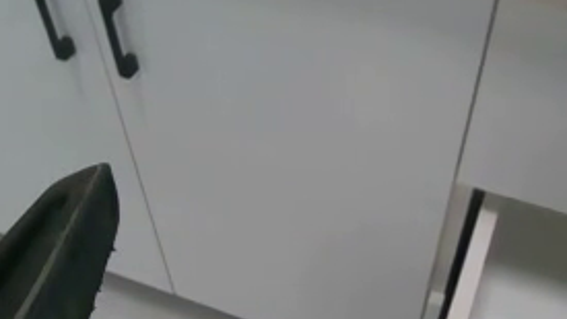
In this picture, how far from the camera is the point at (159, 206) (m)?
0.865

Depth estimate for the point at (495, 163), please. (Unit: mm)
585

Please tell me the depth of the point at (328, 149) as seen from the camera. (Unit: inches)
26.1

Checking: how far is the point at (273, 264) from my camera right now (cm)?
84.9

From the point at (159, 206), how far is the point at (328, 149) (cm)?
29.4

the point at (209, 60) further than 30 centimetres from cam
Yes

